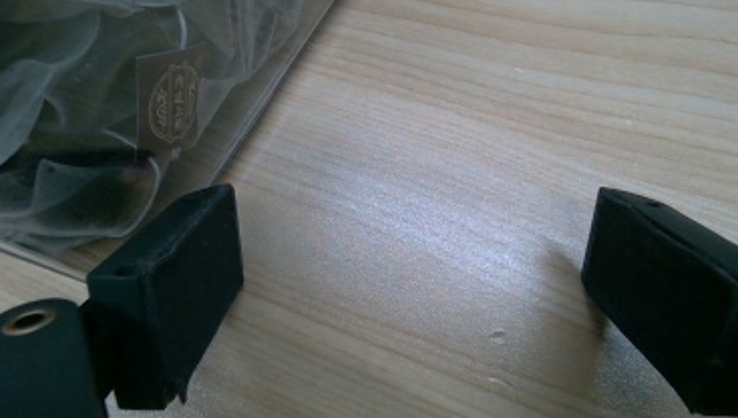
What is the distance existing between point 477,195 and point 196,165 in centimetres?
7.2

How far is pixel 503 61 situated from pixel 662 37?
0.05 m

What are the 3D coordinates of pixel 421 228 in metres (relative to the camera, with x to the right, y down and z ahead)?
(0.013, 0.005, 0.107)

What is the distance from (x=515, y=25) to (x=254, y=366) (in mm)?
122

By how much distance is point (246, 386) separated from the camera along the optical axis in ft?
0.30

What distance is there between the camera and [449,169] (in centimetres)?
11.3

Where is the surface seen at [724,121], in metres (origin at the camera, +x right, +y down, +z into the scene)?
(0.099, -0.024, 0.118)

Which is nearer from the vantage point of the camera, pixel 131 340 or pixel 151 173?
pixel 131 340

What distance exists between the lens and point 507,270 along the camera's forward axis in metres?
0.10

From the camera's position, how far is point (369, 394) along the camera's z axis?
9.1 centimetres

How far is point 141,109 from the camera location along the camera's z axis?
7.7 cm

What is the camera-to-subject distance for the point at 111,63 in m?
0.07

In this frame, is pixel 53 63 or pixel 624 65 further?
pixel 624 65

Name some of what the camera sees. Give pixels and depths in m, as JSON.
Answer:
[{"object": "gauzy sachets", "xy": [101, 85], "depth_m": 0.070}]

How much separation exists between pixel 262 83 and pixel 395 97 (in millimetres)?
37

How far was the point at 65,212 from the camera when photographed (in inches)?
2.94

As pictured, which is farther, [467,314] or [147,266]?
[467,314]

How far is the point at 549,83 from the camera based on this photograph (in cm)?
12.4
